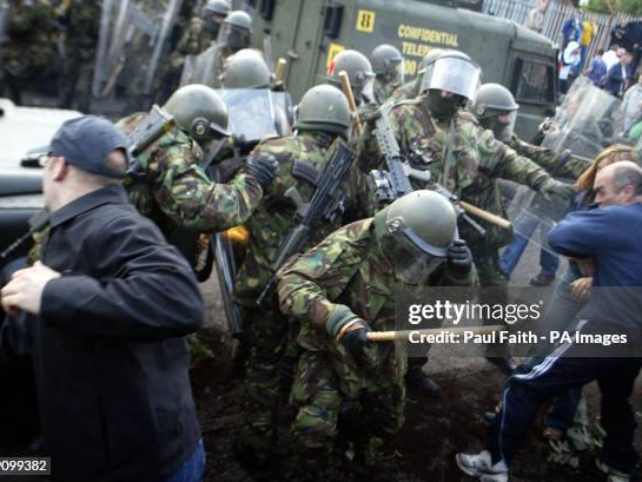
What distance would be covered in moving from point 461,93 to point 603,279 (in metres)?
1.68

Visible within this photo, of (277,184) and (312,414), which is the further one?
(277,184)

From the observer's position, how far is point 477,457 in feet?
11.8

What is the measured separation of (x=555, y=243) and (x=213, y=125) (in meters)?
1.95

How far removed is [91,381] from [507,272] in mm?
4309

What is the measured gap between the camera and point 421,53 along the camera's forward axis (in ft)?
27.2

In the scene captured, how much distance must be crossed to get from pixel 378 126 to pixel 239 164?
96cm

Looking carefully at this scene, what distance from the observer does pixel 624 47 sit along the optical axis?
13.1 meters

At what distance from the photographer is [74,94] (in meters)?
8.88

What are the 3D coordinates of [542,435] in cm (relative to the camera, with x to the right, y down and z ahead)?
(146, 128, 414)

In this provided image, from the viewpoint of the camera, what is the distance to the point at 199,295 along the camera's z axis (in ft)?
6.54

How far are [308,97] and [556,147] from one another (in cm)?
250

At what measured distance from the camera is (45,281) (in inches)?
72.4

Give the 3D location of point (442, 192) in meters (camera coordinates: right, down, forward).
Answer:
(0.77, -0.31, 4.02)

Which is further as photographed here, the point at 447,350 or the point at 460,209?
the point at 447,350

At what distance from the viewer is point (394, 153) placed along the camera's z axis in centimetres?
408

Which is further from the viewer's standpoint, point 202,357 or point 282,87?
point 282,87

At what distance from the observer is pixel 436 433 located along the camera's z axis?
4006 millimetres

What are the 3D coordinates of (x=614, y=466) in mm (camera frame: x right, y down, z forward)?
(1734, 1330, 3714)

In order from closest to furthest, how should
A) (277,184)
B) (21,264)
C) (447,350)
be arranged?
(21,264) → (277,184) → (447,350)

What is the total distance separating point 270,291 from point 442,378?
1.72 m

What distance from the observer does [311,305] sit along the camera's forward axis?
281 cm

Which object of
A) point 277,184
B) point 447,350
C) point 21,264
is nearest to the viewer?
point 21,264
